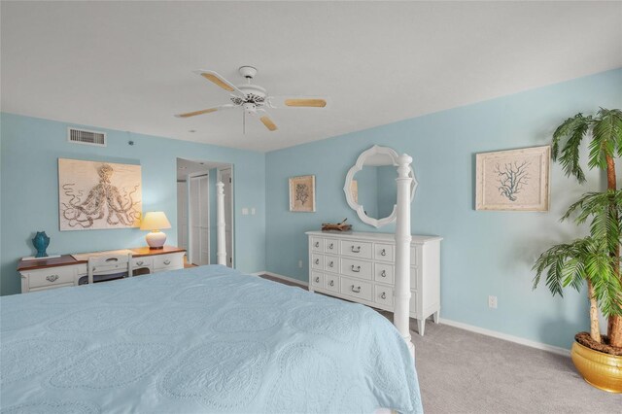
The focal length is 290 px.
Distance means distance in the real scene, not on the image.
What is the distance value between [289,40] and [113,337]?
1834 mm

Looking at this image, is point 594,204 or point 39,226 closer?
point 594,204

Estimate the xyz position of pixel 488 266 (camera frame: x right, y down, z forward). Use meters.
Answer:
(1.78, 0.60, 2.87)

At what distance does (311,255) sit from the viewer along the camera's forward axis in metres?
3.84

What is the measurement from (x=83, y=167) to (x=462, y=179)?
173 inches

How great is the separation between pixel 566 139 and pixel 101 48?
3586mm

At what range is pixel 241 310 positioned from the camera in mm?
1521

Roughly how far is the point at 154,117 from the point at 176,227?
5.64 feet

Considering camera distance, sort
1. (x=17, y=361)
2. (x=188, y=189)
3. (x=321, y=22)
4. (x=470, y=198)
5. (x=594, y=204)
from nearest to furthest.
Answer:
(x=17, y=361)
(x=321, y=22)
(x=594, y=204)
(x=470, y=198)
(x=188, y=189)

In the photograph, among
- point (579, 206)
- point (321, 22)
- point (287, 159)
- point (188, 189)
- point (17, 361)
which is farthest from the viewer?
point (188, 189)

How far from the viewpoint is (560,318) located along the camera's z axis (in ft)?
8.14

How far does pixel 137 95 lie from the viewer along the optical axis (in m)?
2.62

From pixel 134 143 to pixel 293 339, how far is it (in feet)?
12.6

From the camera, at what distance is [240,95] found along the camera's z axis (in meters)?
2.00

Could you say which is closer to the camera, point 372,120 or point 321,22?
point 321,22

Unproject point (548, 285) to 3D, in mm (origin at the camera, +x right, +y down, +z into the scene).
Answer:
(2055, 676, 2471)

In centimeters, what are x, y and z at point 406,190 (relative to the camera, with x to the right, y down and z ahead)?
(62, -10, 185)

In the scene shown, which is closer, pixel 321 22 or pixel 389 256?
pixel 321 22

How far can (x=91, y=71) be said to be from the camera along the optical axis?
84.6 inches

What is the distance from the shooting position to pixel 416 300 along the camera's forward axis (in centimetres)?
287

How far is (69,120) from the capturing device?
3.31m

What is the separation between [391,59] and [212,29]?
1.20 m

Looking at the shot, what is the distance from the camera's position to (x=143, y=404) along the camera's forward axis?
823 mm
